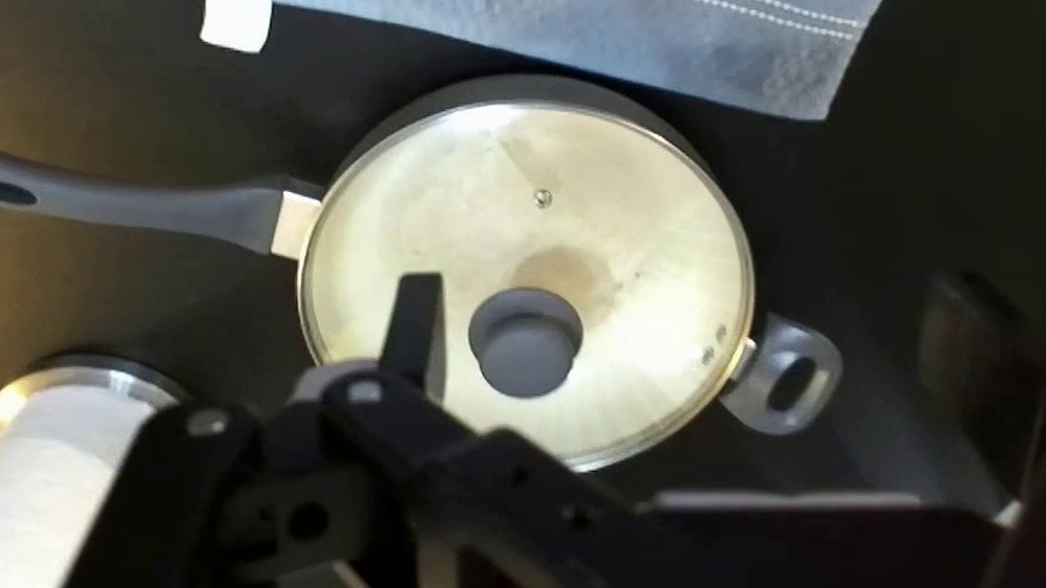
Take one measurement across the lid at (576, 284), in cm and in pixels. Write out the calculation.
True size ≈ 26.3 cm
Edges: (331, 188), (740, 348)
Size in the image = sqrt((740 - 331)^2 + (348 - 188)^2) = 439 px
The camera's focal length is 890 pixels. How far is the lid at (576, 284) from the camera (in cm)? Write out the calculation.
Distance from the camera = focal length * true size / size in the image = 890 * 26.3 / 439 = 53.3 cm
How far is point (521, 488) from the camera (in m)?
0.09
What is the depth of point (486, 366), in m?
0.50
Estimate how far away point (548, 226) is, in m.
0.55
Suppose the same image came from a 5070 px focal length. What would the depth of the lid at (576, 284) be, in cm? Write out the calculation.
Distance from the camera = focal length * true size / size in the image = 5070 * 26.3 / 439 = 303.7 cm
